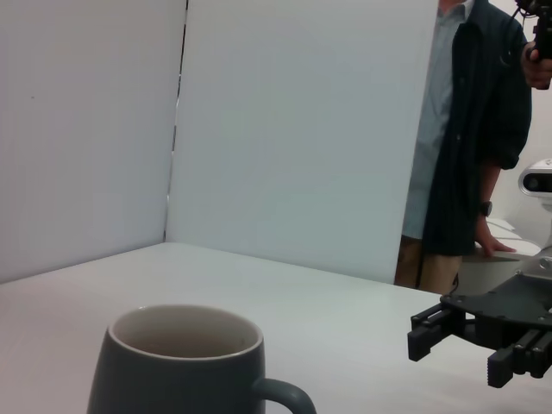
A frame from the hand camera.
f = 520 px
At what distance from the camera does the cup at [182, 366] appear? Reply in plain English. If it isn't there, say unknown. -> About 23.4cm.
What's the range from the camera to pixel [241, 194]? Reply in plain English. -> Estimated at 87.7cm.
